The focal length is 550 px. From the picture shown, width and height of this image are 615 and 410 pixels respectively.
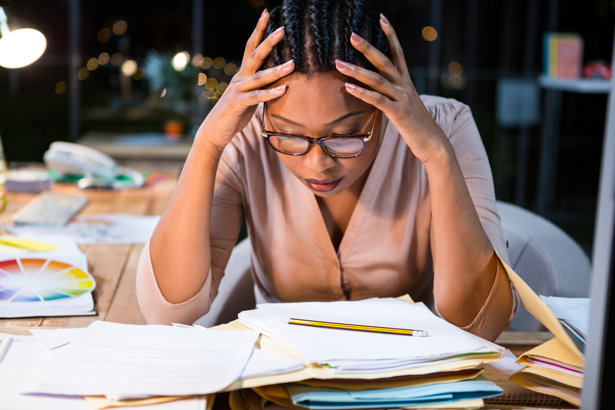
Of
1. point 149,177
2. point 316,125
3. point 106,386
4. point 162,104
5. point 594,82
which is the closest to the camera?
point 106,386

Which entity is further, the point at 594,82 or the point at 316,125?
the point at 594,82

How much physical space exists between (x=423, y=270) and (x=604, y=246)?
650mm

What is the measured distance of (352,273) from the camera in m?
1.13

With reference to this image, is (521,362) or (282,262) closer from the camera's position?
(521,362)

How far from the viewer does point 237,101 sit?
93 centimetres

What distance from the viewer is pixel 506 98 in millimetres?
5238

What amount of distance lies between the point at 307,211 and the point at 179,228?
265 millimetres

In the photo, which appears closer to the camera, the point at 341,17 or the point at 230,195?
the point at 341,17

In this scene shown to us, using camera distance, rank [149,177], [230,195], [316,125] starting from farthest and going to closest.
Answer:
1. [149,177]
2. [230,195]
3. [316,125]

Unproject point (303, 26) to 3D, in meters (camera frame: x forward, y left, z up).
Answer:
(0.93, 0.01, 0.30)

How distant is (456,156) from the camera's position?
1.09m

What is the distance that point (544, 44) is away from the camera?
469cm

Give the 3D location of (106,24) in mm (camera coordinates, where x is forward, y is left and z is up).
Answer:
(4875, 1792, 1609)

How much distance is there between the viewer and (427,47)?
16.8 feet

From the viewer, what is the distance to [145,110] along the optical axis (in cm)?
501

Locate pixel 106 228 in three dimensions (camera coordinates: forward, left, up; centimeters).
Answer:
(159, 58, -7)

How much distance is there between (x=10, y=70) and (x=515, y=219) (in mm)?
4706

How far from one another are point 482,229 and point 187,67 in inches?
146

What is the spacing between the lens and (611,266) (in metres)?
0.52

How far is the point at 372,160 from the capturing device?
1.05 m

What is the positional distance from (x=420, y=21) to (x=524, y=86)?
117 centimetres

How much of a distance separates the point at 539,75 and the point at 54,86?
4452mm
